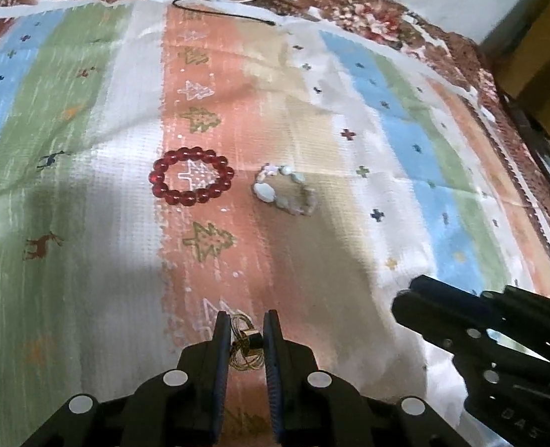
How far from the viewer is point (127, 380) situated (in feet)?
0.556

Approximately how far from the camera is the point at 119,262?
8.34 inches

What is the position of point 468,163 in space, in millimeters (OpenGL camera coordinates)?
(401, 131, -533)

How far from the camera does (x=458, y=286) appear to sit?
339 millimetres

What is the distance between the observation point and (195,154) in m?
0.286

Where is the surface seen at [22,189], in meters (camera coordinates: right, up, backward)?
(-0.216, 0.035, -0.198)

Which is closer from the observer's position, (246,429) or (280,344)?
(280,344)

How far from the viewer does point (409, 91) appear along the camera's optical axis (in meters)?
0.581

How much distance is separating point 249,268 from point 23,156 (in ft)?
0.798

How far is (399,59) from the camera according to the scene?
674 mm

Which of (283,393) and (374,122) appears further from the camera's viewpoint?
(374,122)

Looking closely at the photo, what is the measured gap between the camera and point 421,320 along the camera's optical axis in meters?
0.137

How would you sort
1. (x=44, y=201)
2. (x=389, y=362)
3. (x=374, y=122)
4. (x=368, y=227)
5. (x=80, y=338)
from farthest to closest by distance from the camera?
(x=374, y=122) > (x=368, y=227) > (x=389, y=362) > (x=44, y=201) > (x=80, y=338)

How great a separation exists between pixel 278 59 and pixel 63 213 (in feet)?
1.278

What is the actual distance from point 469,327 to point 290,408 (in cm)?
10.6

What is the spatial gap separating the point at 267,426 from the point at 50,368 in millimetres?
163

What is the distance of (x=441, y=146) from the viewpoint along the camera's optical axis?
0.498 m

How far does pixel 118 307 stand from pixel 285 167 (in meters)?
0.213

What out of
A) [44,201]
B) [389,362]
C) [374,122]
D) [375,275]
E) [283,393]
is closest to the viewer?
[283,393]

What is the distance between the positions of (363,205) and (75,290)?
29.7cm

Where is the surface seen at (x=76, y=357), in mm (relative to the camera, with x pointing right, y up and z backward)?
(-135, -90, -163)

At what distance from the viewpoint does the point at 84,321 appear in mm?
178

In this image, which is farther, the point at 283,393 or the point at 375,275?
the point at 375,275
